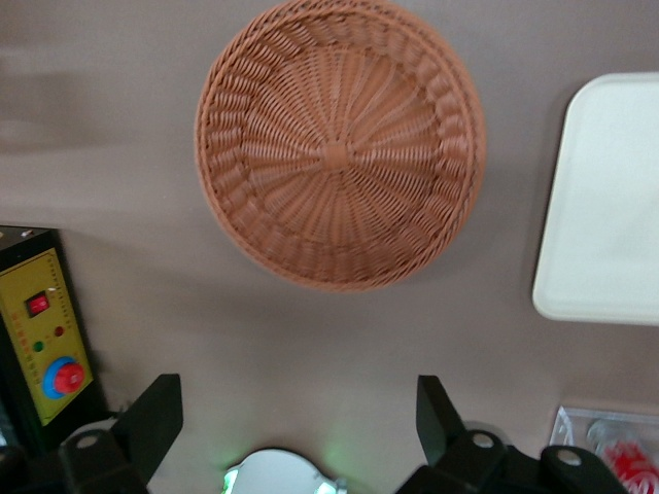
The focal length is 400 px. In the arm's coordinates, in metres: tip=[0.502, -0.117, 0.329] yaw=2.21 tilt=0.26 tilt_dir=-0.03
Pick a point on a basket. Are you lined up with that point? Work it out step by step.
Basket: pixel (340, 144)
Spot straight below the gripper: (365, 198)
Gap right in the image ≈ -0.027 m
Gap up in the image ≈ 0.059 m
Image right, in the arm's axes = (cos(yaw), sin(yaw)) = (cos(2.21), sin(2.21)) = (-0.597, 0.803)
Image up, in the arm's axes = (-sin(yaw), cos(yaw)) = (-0.803, -0.597)
Move = gap right * image right + gap up * image up = -0.027 * (-0.597, 0.803) + 0.059 * (-0.803, -0.597) = (-0.031, -0.057) m
New position = tip + move = (0.502, -0.117) + (-0.031, -0.057) = (0.471, -0.174) m
Distance to move = sqrt((-0.031)^2 + (-0.057)^2) = 0.065 m
Lined up (within 0.02 m)? 0.065 >= 0.02, so no
